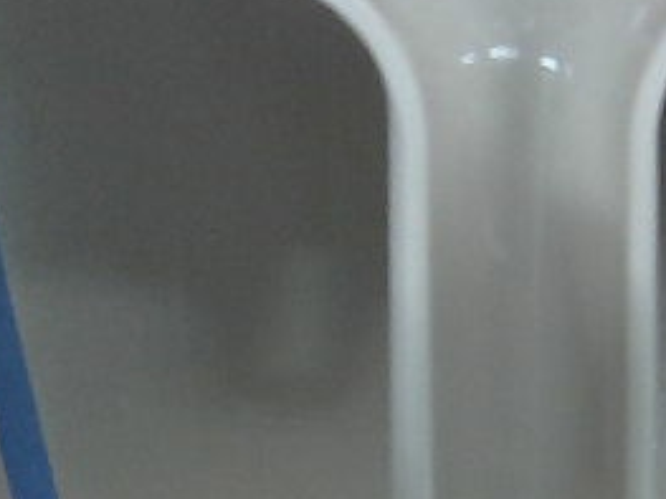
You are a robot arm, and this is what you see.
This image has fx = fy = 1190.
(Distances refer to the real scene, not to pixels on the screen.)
The vector from point (x=115, y=117) to point (x=553, y=130) has a length of 4.5 inches.
Looking at point (x=226, y=411) and point (x=611, y=383), the one further back is point (x=226, y=411).
The estimated distance from point (x=226, y=442) to point (x=165, y=24) is 3.5 inches.
The depth of point (x=553, y=130) is 6.1 inches.
From the viewpoint of this photo, point (x=102, y=246) is 9.8 inches away.
The range from the camera to point (x=115, y=117) is 9.6 inches.
Point (x=102, y=246) lies at a distance from point (x=611, y=383) of about 5.2 inches.
